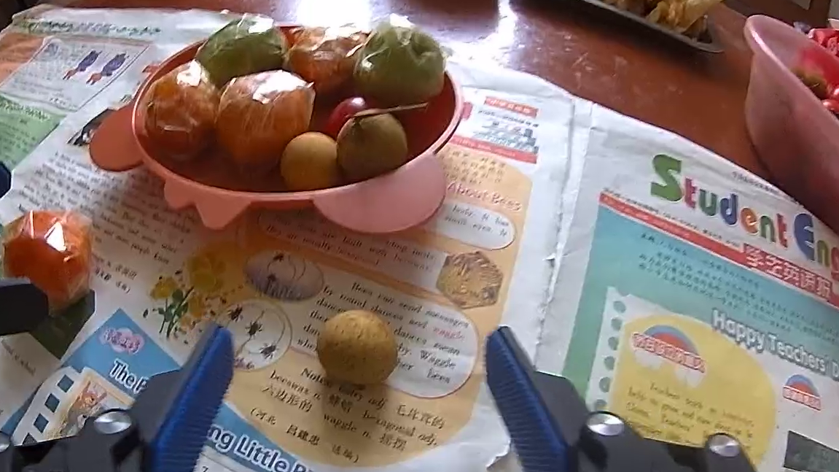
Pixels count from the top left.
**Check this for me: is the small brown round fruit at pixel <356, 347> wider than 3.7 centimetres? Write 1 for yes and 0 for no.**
0

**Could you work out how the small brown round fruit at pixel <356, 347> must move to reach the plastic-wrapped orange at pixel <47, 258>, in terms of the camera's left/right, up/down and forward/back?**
Left 11.1 centimetres, then up 2.2 centimetres, then forward 1.0 centimetres

